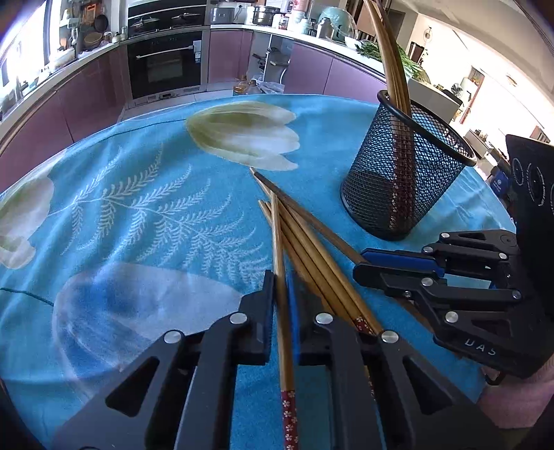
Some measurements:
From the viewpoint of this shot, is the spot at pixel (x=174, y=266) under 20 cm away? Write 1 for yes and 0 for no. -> 1
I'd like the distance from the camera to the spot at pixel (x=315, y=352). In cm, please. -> 6.6 cm.
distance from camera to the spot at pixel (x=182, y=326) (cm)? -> 10.2 cm.
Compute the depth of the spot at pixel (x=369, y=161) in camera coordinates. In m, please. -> 0.147 m.
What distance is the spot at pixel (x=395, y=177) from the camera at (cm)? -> 13.3 cm.
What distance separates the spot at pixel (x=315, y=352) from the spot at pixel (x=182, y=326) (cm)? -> 7.7 cm.
